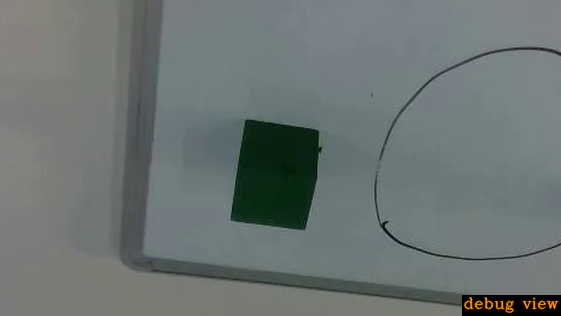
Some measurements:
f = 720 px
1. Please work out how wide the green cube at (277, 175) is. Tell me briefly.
Close to 4.9 cm.
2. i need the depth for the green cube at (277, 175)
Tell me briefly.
Approximately 44.5 cm.
